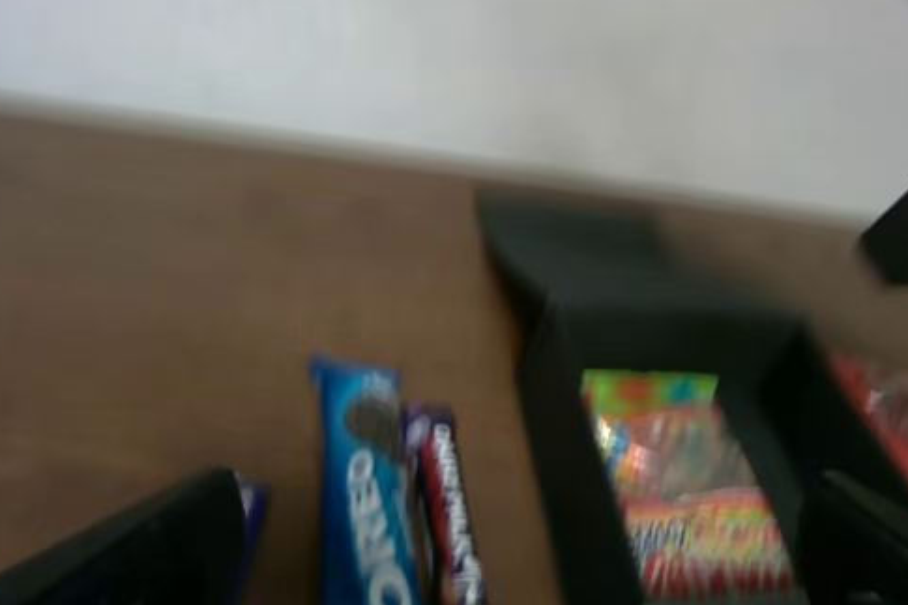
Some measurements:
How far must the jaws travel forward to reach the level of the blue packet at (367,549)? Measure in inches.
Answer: approx. 4.9 inches
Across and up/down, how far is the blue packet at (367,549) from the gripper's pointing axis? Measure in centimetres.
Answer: left: 6.7 centimetres / down: 15.6 centimetres
